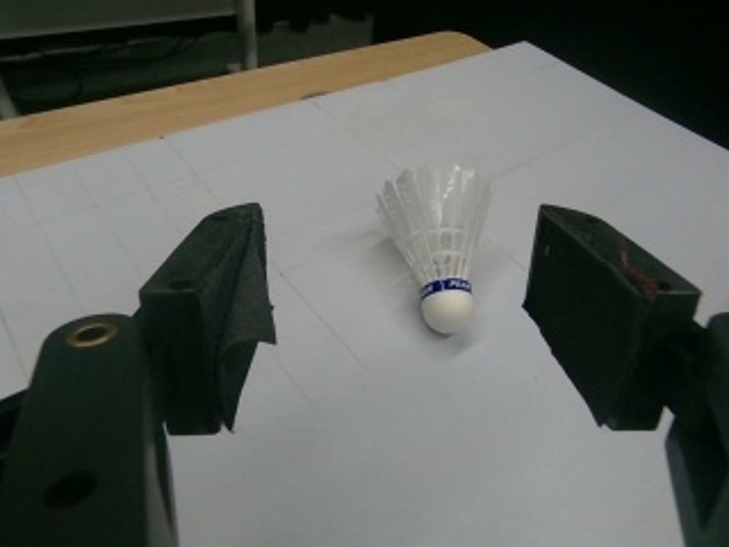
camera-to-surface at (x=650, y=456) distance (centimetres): 21
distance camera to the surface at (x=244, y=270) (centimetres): 10
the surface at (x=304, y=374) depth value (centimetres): 22
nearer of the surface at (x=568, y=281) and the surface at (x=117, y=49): surface at (x=568, y=281)
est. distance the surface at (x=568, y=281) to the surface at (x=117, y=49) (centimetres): 205
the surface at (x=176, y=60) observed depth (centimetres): 183
